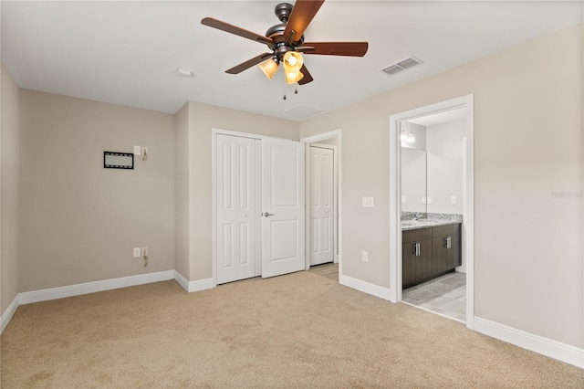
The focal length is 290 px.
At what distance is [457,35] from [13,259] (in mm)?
4786

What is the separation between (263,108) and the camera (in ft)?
13.5

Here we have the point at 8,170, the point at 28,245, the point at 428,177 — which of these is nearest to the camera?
the point at 8,170

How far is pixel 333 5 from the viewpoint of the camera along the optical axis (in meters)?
1.91

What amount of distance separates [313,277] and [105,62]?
3.65m

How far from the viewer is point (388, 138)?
11.3ft

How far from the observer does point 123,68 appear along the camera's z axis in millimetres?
2834

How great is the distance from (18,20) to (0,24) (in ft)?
0.52

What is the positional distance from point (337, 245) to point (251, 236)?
6.03ft

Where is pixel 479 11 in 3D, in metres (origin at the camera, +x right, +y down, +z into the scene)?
(1.27, -1.24, 1.96)

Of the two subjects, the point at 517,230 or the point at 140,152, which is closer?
the point at 517,230

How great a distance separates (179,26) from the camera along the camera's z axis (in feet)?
7.04

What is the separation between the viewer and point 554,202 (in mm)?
2215

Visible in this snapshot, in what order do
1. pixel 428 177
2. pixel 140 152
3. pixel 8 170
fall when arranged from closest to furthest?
1. pixel 8 170
2. pixel 140 152
3. pixel 428 177

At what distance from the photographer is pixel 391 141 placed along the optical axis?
3.41 meters

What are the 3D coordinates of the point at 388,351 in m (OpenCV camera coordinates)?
(0.77, 1.25, 2.30)

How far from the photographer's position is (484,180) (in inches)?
102

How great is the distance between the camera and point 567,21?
208cm

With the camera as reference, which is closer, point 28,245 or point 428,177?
point 28,245

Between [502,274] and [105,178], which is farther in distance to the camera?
[105,178]

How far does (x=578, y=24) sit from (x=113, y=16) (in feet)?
10.9

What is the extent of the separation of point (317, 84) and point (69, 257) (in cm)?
372

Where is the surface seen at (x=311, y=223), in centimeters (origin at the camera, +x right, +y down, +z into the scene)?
(34, 50, 502)
